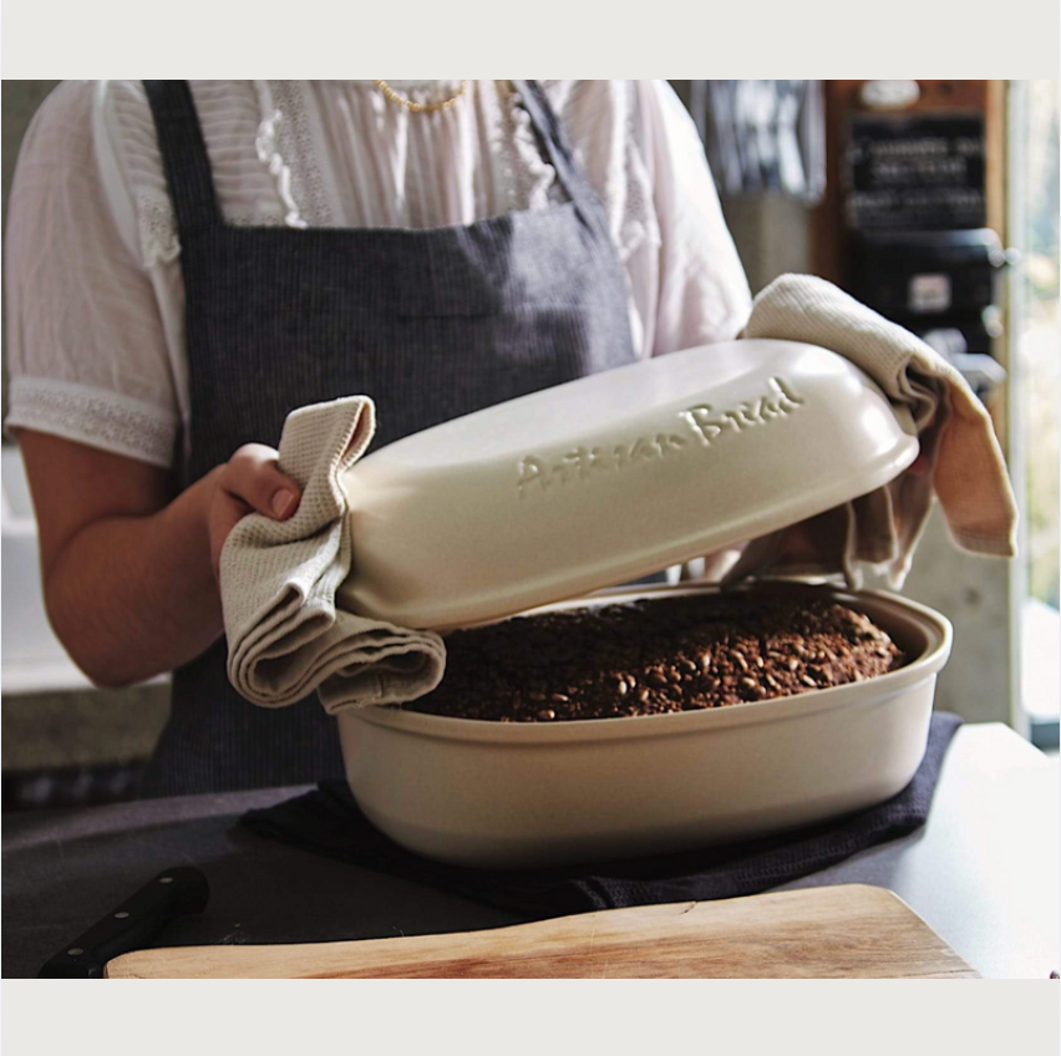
> Distance of the denim apron bib at <366, 345> relative to the folded cloth at <628, 877>? Answer in millimetres.
451
> Distance of the seeded bread loaf at <658, 659> relative to the cream ceramic lid at <613, 480>? Answer in millimetres.
109
> How wide does the beige waffle towel at <308, 583> measure? Answer in millimetres.
106
> hey which is further back, the denim apron bib at <366, 345> or the cream ceramic lid at <613, 480>
denim apron bib
